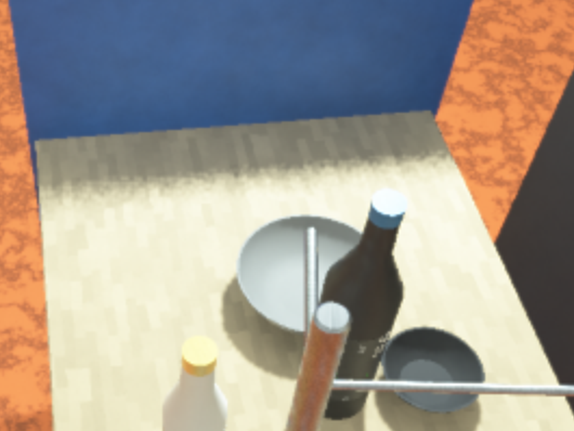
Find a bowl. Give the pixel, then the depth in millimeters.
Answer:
[432, 364], 1041 millimeters

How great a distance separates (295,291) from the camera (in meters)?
1.091

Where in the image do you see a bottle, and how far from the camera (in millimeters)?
[193, 423], 783 millimeters

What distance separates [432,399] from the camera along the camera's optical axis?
3.311ft

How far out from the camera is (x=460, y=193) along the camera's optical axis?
124.4 cm

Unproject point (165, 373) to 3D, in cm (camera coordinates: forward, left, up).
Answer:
(99.3, 13.5, -17.7)

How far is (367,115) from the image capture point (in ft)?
4.374

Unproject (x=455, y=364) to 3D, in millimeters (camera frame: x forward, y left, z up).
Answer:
(1036, -189, -169)

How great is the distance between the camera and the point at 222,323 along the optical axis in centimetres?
105.0

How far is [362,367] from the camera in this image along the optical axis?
0.908 meters

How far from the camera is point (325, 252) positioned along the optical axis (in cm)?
112.7

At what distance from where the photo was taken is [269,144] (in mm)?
1271
